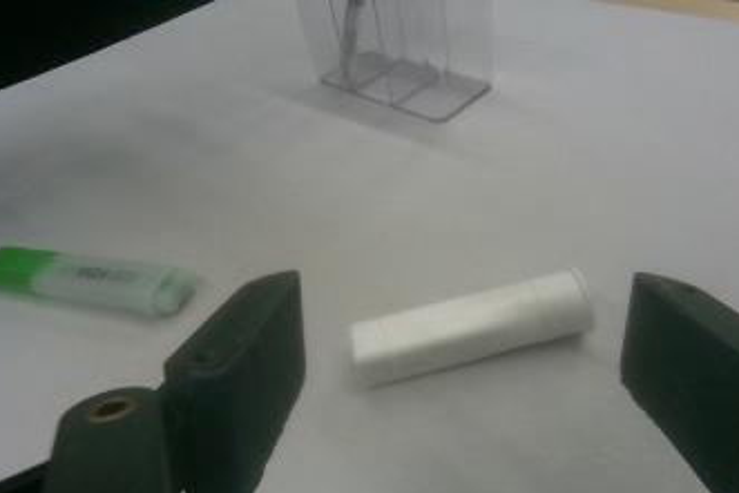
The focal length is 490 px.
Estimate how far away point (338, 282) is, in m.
0.23
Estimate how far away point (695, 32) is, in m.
0.35
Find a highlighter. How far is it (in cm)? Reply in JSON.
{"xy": [128, 284], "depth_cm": 22.5}
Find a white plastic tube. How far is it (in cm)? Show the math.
Location: (411, 342)
Edge pixels: (356, 357), (587, 298)
Size in the image = √((587 - 356)² + (357 - 298)²) = 238 px
Real size ≈ 8.7 cm
Distance from the camera = focal length × real size / size in the image = 490 × 8.7 / 238 = 17.9 cm
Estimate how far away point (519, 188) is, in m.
0.26
